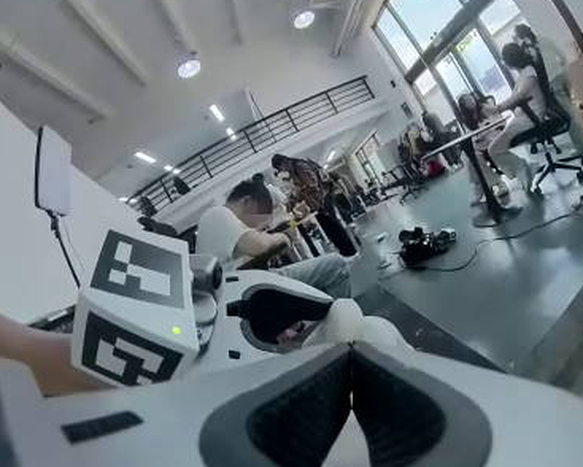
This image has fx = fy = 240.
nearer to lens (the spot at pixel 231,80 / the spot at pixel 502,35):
The spot at pixel 502,35
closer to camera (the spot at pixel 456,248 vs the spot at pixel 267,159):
The spot at pixel 456,248
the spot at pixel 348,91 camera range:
17.6 ft
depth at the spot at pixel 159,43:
15.2 ft
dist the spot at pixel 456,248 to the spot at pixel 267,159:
16.1 ft
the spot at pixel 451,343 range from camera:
0.7 ft
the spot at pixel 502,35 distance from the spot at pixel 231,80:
18.9 ft
